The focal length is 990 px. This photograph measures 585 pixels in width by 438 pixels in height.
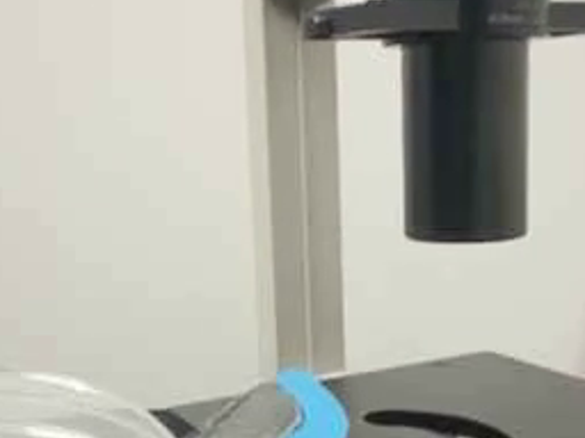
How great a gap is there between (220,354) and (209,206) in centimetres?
14.1

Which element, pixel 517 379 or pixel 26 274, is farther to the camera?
pixel 26 274

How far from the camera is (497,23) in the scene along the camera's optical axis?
0.34 m

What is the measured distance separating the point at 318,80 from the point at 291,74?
0.01 metres

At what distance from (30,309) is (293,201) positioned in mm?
536

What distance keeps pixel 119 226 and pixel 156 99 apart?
0.403ft

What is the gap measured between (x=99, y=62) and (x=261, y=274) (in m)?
0.46

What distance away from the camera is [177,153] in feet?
2.91

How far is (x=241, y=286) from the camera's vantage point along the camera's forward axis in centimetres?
90.2

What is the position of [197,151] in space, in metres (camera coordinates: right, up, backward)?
(-0.084, 0.059, -0.881)

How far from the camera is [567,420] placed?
388mm

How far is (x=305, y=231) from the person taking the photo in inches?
19.15

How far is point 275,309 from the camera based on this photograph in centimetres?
48.5

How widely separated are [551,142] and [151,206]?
1.333 ft

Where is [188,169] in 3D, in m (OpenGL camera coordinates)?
(-0.092, 0.043, -0.886)

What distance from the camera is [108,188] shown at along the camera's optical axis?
2.983ft

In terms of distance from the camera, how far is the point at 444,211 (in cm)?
35.3

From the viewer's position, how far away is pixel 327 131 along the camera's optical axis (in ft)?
1.59

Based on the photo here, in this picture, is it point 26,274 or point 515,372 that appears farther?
point 26,274

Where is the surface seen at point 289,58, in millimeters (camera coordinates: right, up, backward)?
(-2, 75, -473)
